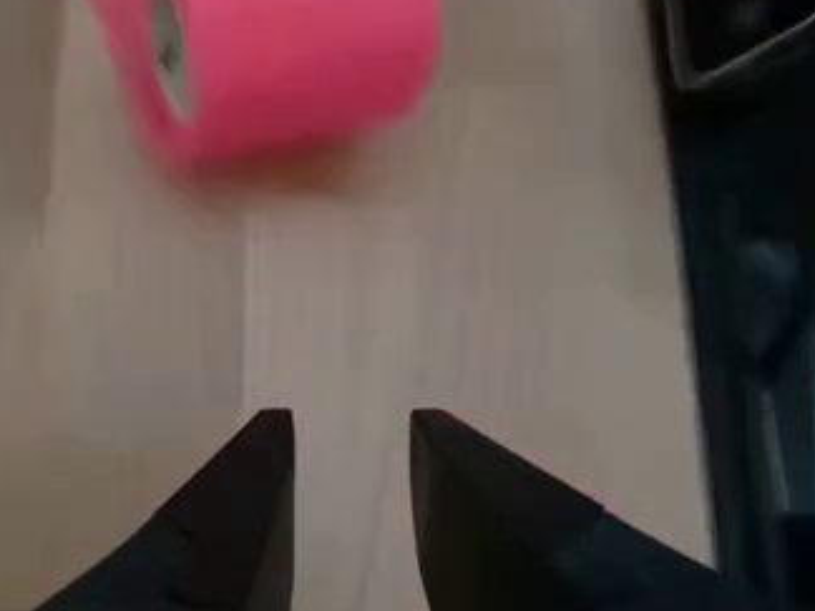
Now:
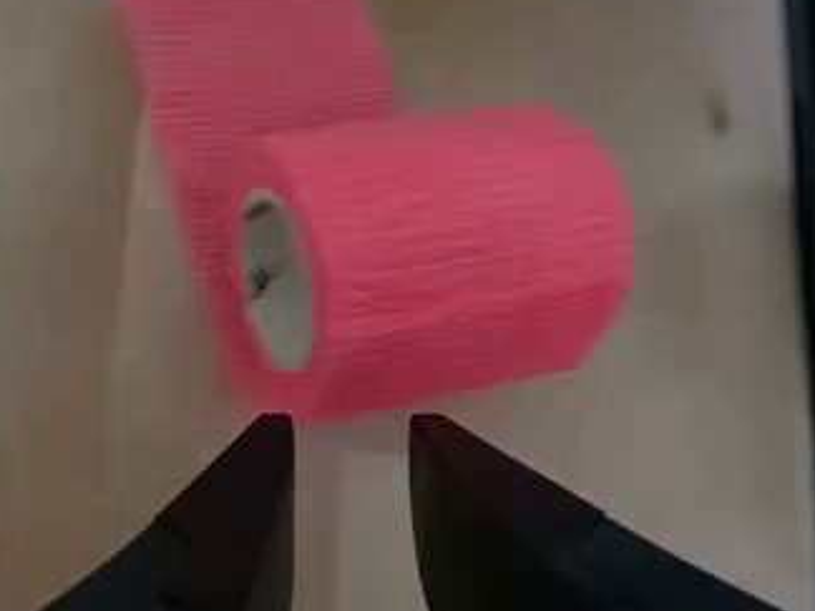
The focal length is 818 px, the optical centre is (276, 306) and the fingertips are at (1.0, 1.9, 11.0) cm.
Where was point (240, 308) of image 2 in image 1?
[148, 76]
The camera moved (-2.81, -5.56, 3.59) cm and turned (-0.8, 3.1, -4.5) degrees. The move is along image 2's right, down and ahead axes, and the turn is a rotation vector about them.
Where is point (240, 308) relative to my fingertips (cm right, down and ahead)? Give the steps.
Same point in image 1: (148, 76)
Lens distortion: small
Corrected for the turn = (148, 76) rotated by (0.8, -3.1, 4.5) degrees = (121, 50)
Parallax in y = 50 - 308 = -258 px
Pixels from centre = 50 - 306 = -256 px
Depth = (focal length · move down - pixels from centre · move ahead) / parallax = (818 · (-5.56) - (-256) · 3.59) / (-258) = (-4548.08 - (-919.04)) / (-258) = -3629.04 / (-258) = 14.1 cm
Right of the camera = (x - centre x) · depth / focal length = (240 - 276) · 14.1 / 818 = -0.6 cm
Down from the camera = (y - centre y) · depth / focal length = (308 - 306) · 14.1 / 818 = 0.0 cm
Offset = (right, down, depth) - fingertips = (-0.6, 0.0, 14.1) - (1.0, 1.9, 11.0) = (-1.6, -1.9, 3.1) cm
Between the fingers? no
